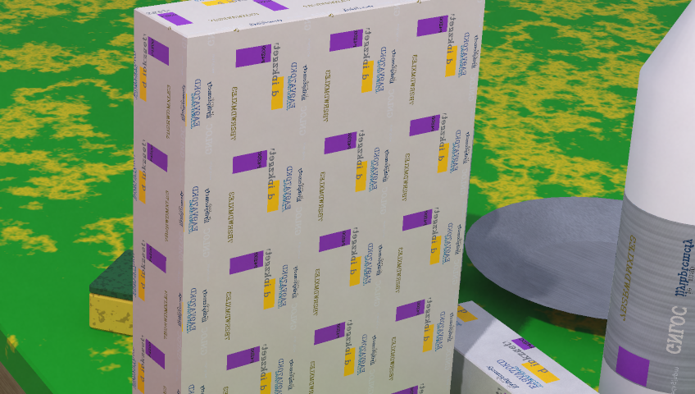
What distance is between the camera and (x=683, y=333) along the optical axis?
3.347ft

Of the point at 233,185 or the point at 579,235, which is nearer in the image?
the point at 233,185

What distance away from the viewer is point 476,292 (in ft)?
4.08

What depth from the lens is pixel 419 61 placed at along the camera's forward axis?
94.4cm

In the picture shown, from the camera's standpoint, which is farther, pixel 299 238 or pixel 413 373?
pixel 413 373

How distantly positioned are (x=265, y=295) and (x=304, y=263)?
1.16 inches

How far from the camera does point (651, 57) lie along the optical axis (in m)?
1.00

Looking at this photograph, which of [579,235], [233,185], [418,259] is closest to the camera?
[233,185]

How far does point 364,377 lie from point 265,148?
18.2 cm

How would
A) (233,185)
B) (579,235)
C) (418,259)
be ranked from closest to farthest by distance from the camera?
1. (233,185)
2. (418,259)
3. (579,235)

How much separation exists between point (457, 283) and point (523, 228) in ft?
1.01

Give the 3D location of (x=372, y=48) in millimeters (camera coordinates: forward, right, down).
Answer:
(920, 14, -82)

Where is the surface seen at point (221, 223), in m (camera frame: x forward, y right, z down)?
(0.901, -0.068, 0.014)

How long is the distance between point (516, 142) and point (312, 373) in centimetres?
60.6

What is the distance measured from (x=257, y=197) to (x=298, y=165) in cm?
3.0

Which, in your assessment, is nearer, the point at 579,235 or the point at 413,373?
the point at 413,373

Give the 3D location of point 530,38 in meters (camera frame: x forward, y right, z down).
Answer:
(1.838, 0.203, -0.176)

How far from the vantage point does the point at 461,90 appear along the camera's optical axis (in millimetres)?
971

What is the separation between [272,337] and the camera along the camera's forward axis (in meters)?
0.95

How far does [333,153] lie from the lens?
93.0cm

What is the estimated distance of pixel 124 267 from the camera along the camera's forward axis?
3.850 ft

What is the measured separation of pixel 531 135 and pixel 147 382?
0.69 meters

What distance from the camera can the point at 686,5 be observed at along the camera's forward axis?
199.4cm
